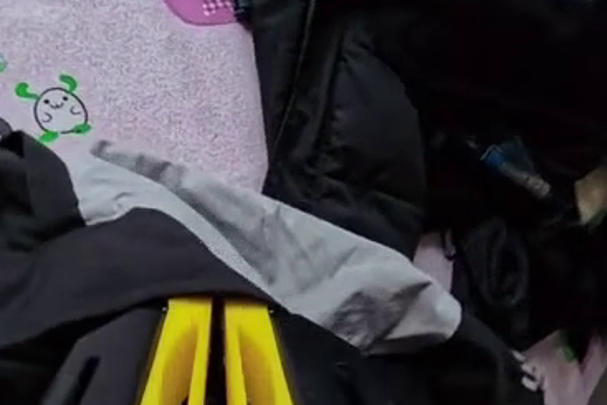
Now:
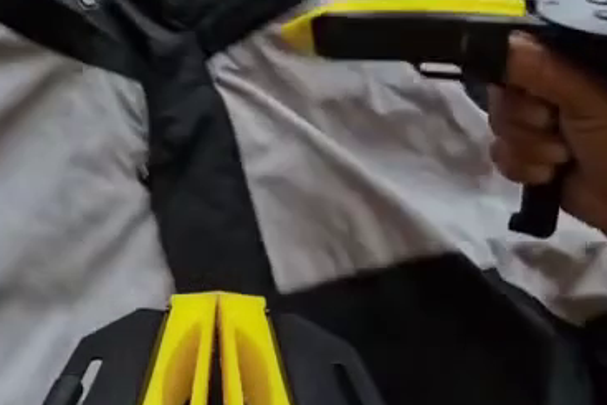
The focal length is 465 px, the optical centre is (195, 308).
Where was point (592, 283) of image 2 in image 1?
[412, 325]
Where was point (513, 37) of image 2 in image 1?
moved
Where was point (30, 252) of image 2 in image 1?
out of view
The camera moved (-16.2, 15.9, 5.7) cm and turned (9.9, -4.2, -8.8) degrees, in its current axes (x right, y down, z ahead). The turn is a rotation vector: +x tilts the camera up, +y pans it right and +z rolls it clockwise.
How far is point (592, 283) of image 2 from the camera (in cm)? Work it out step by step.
Same point in image 1: (412, 325)
Lens distortion: too large to triangulate
Depth by eye ≈ 38.5 cm
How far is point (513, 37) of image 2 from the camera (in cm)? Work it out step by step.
Same point in image 1: it moved, so can't triangulate
Depth by eye ≈ 13.2 cm
